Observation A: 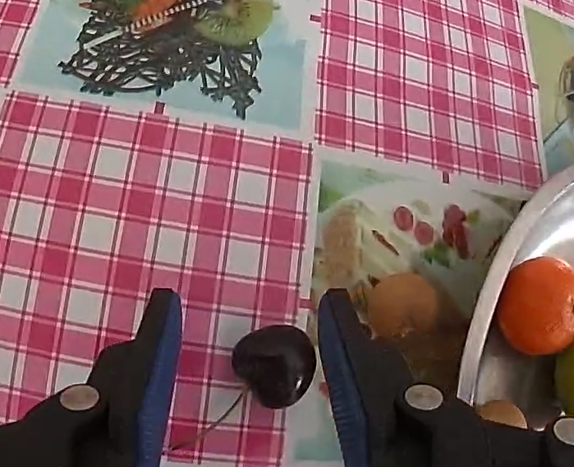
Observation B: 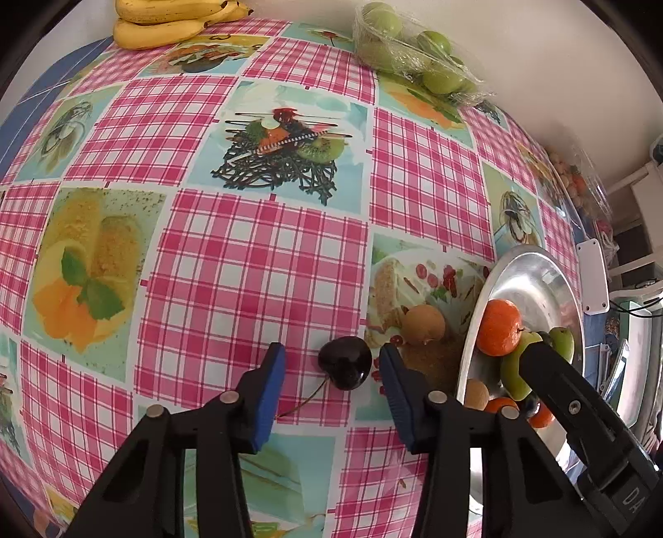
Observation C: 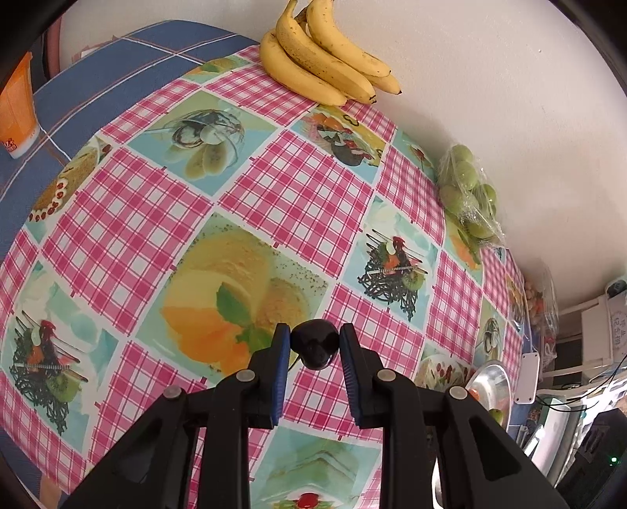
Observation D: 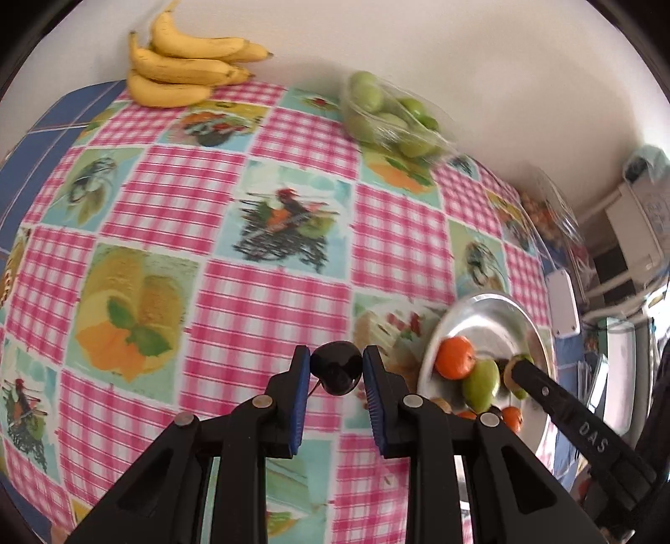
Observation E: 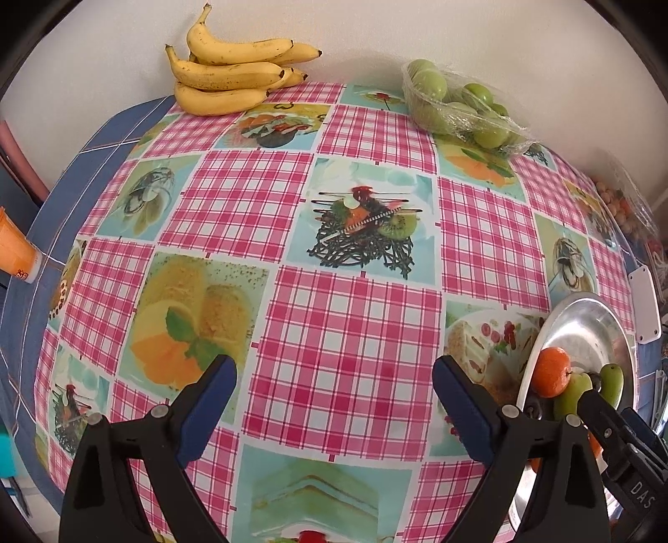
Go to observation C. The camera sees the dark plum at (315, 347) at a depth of 11 cm.
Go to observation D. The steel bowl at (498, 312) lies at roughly 25 cm from the camera.
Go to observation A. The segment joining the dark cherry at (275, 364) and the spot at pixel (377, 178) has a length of 9 cm.
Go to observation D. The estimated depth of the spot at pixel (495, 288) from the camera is 29 cm.
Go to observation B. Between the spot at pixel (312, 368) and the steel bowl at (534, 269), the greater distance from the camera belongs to the steel bowl at (534, 269).
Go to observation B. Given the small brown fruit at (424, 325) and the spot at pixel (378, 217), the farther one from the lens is the spot at pixel (378, 217).
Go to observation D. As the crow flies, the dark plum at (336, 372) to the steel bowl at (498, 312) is 23 cm.
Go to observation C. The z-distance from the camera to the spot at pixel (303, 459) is 15 cm.
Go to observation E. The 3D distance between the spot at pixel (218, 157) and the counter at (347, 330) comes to 22 cm.
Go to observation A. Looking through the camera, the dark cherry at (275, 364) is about 16 cm away.
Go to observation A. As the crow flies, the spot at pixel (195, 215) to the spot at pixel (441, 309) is 10 cm.
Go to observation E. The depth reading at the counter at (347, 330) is 17 cm.
